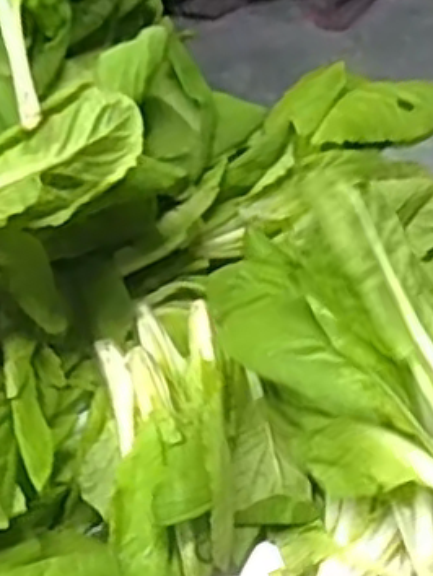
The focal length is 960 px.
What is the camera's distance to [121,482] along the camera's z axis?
1.453 feet

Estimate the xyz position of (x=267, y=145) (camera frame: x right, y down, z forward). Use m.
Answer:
(0.029, -0.078, 0.544)

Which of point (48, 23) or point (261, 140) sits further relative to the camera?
point (261, 140)

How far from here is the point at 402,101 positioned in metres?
0.60

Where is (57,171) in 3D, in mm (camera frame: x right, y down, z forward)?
(-65, -47, 411)

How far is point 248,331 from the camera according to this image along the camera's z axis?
1.501 feet

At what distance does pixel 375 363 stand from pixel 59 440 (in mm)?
159

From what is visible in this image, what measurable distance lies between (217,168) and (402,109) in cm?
14.3

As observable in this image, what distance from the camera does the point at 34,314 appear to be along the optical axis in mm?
448

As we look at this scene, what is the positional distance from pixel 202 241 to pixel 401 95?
0.553 feet

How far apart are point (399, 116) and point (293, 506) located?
0.27 meters

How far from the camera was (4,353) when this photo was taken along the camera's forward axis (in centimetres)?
44.2

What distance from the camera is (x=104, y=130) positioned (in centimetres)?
42.4

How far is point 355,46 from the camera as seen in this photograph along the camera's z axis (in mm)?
655

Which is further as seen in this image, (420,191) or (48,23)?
(420,191)

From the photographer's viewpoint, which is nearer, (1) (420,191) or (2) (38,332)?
(2) (38,332)

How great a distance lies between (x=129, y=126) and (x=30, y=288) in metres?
0.09

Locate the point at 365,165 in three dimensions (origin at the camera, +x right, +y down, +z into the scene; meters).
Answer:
(0.088, -0.071, 0.569)

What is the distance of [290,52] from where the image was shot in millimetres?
662

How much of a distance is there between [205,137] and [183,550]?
0.733ft

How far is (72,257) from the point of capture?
497mm
